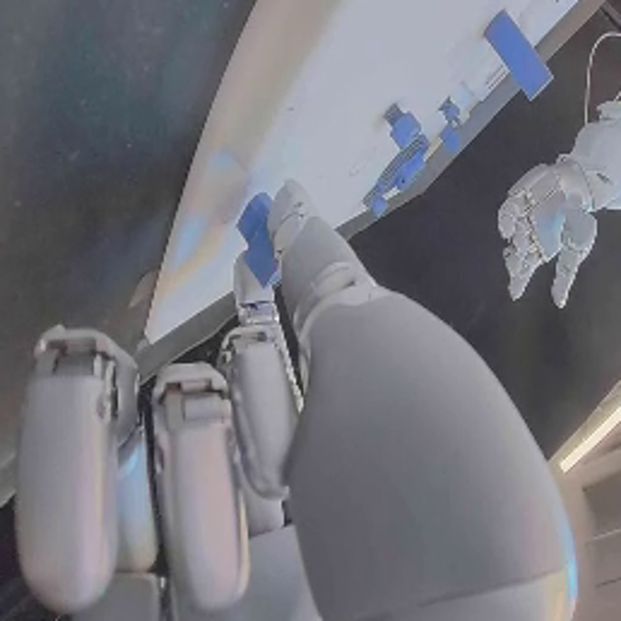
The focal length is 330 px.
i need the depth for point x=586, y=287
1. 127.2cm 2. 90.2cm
2

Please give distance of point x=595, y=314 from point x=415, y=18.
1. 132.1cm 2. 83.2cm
1

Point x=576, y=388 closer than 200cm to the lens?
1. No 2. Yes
2

